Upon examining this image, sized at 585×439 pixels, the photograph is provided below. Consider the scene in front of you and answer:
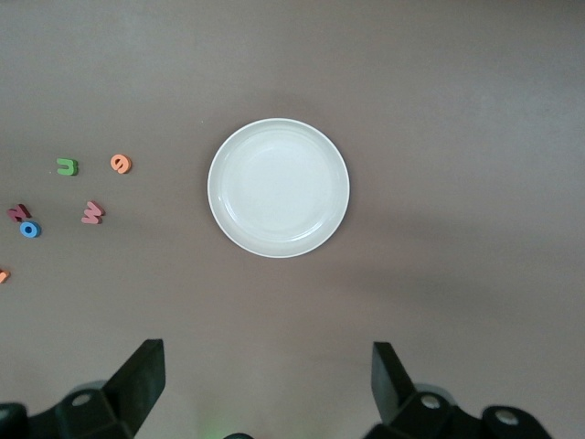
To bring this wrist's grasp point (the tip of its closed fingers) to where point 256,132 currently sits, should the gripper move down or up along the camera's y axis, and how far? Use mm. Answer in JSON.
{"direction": "up", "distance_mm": 181}

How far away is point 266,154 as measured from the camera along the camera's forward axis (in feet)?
1.637

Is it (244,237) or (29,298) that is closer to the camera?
(244,237)

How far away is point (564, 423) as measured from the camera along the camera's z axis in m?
0.618

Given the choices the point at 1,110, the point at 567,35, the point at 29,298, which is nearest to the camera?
the point at 567,35

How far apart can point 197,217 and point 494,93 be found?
0.455 m

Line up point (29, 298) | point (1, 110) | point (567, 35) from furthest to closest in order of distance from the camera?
point (29, 298) → point (1, 110) → point (567, 35)

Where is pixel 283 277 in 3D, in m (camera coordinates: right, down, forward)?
(-0.017, 0.089, 0.557)

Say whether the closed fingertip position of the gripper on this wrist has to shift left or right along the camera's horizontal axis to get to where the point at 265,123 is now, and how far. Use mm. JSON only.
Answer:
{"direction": "left", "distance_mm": 28}

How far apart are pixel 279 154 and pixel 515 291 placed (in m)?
0.429

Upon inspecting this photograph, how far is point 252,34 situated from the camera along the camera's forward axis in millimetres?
463

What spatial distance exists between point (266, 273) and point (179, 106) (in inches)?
10.80

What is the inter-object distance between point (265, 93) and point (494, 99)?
31.5 cm

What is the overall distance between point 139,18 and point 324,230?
377 mm

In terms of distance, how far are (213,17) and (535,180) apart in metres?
0.503

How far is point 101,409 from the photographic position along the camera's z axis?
10.3 centimetres

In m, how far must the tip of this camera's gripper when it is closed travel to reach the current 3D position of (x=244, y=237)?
0.368

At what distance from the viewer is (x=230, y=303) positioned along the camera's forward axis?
570 mm

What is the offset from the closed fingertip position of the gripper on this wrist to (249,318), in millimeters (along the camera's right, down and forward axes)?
(-62, 100, 414)

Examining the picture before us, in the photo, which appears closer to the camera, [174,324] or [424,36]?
[424,36]

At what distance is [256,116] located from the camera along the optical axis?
1.612 ft

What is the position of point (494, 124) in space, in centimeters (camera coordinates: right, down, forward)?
(27.8, -13.4, 49.0)

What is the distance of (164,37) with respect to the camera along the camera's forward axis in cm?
46.5

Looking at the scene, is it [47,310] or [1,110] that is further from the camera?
[47,310]

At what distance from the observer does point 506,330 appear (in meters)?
0.575

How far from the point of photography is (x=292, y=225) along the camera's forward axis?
529 millimetres

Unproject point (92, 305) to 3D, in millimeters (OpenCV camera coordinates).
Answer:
(-331, 138, 575)
